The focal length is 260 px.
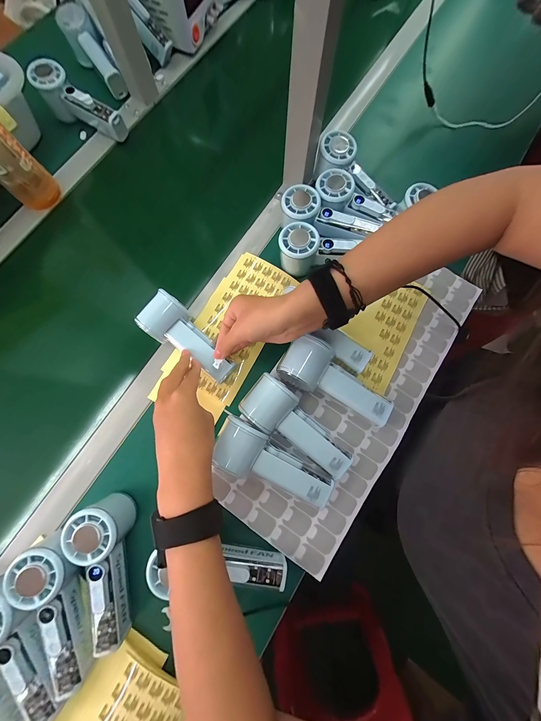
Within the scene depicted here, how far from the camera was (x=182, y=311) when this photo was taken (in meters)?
0.355

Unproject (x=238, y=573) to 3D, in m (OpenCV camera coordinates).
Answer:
(-0.036, 0.242, 0.290)

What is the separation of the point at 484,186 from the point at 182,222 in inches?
29.60

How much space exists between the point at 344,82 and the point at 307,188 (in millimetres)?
672

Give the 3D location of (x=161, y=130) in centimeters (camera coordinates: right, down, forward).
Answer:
(-25.4, -53.8, 59.6)

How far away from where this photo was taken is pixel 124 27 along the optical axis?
38.0cm

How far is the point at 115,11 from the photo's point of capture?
1.197 feet

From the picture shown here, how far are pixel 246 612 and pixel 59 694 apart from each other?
203 millimetres

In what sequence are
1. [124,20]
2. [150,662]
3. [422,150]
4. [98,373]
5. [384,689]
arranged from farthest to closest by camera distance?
1. [98,373]
2. [384,689]
3. [422,150]
4. [124,20]
5. [150,662]

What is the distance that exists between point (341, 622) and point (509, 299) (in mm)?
1031

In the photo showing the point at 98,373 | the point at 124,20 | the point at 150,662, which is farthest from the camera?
the point at 98,373

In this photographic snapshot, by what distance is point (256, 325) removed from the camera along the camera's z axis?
266mm

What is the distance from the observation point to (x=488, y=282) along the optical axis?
61.0 cm

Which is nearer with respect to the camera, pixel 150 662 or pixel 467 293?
pixel 150 662

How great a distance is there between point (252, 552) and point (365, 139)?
0.740 m

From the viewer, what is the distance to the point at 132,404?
365 mm

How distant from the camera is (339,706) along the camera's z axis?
2.000ft

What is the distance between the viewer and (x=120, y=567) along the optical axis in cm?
30.7

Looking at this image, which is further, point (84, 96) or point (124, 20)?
point (84, 96)

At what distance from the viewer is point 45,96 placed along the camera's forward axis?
0.433 meters

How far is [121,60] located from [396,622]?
1.559 metres

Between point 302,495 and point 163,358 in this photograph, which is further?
point 163,358

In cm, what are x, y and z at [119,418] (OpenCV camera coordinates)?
(-21.4, 8.3, 36.3)
